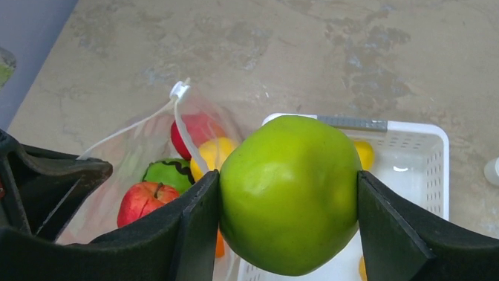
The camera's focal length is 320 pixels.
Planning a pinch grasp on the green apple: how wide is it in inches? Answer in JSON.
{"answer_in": 2.3}
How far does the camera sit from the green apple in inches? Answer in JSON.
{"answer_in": 4.7}
